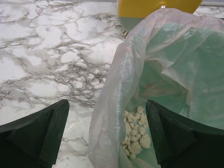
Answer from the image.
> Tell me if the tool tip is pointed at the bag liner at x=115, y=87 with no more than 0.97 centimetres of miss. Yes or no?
No
